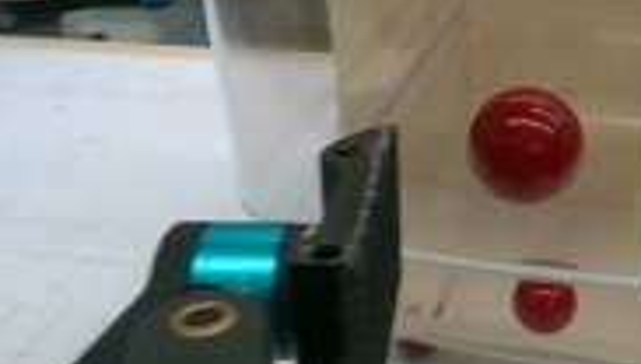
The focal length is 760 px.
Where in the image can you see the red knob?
(527, 145)

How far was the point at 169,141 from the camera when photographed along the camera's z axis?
17.01 inches

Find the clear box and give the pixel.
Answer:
(579,71)

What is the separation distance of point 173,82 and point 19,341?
24.7cm

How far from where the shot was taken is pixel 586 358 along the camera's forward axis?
22.2 cm

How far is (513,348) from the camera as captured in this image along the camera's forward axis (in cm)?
22.9

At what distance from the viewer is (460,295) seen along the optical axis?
25.0 cm

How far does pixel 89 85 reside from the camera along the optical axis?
520mm

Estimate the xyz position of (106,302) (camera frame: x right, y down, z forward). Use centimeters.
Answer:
(-8.0, 4.6, 31.2)

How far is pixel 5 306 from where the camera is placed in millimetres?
317

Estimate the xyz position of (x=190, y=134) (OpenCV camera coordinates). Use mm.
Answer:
(-69, -26, 439)

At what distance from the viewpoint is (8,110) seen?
492mm

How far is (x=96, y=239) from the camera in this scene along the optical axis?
0.352 meters
